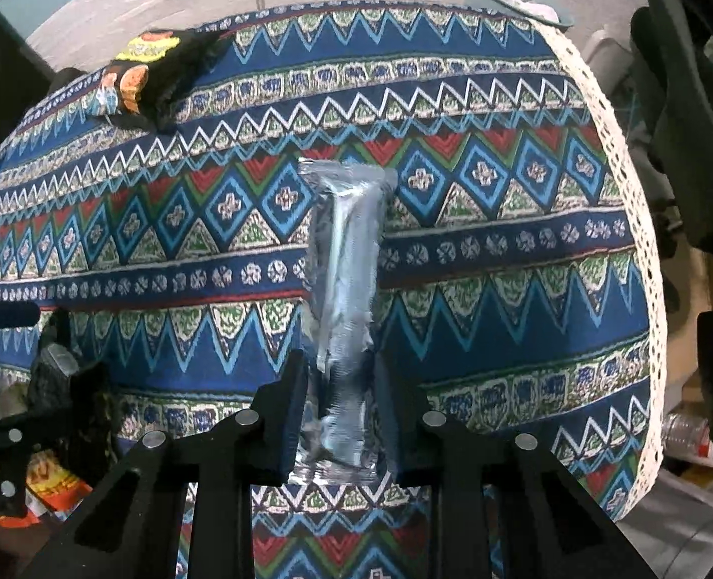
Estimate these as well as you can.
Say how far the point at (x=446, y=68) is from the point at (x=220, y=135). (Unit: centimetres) Close to 15.5 centimetres.
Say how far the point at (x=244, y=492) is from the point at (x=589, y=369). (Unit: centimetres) Close to 16.2 centimetres.
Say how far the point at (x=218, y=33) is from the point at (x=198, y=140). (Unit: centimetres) Close to 9.3 centimetres.
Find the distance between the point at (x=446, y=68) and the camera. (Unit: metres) Close to 0.161 metres.
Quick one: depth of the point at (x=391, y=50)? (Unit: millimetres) Around 163 millimetres.
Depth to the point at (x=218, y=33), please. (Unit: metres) The camera is 0.151 metres from the point at (x=218, y=33).
